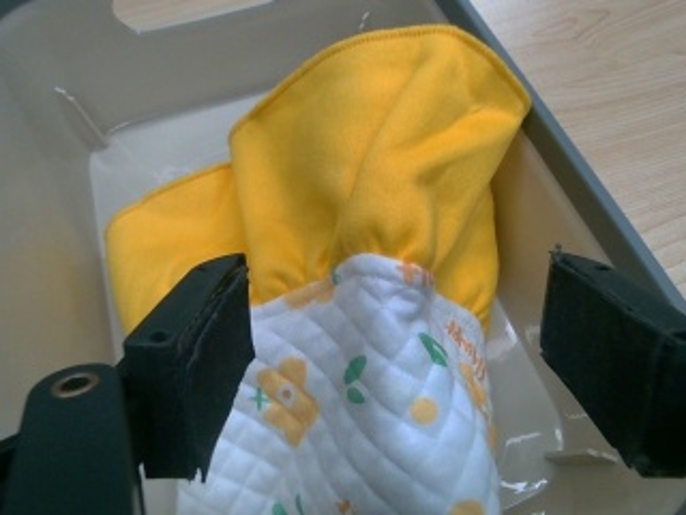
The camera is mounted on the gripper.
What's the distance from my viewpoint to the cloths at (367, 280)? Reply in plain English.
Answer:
In this image, the depth of the cloths at (367, 280) is roughly 0.131m.
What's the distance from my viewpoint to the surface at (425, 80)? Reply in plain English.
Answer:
In this image, the depth of the surface at (425, 80) is roughly 0.139m.
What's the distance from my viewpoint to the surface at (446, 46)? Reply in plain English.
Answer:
In this image, the depth of the surface at (446, 46) is roughly 0.142m.
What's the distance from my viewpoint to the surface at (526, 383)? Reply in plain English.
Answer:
In this image, the depth of the surface at (526, 383) is roughly 0.202m.
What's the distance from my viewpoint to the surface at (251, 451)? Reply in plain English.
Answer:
In this image, the depth of the surface at (251, 451) is roughly 0.169m.
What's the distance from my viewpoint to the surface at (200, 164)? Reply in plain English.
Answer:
In this image, the depth of the surface at (200, 164) is roughly 0.255m.
